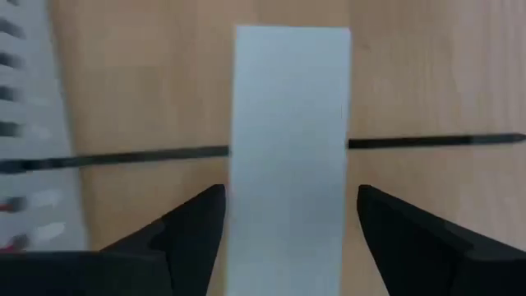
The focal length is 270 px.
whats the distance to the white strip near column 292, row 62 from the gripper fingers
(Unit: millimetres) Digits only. 65
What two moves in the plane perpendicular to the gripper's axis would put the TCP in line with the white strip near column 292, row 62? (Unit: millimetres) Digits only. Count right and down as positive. 2, -49
